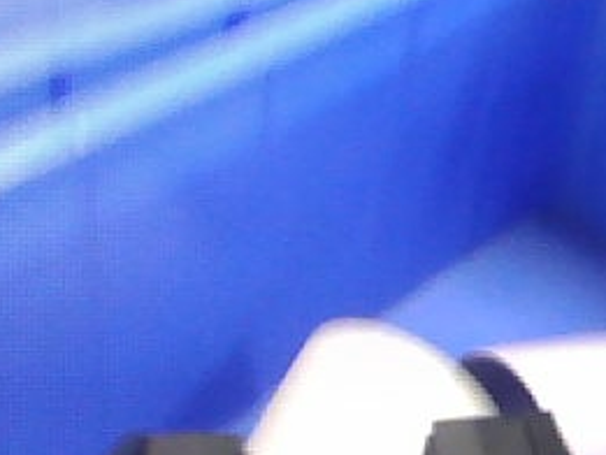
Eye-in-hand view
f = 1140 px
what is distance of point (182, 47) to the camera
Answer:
approximately 36.9 centimeters
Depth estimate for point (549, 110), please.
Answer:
approximately 49.7 centimeters
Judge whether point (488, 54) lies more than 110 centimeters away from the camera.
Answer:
no
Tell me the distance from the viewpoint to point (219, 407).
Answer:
approximately 42.0 centimeters
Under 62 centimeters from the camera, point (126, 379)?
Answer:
yes
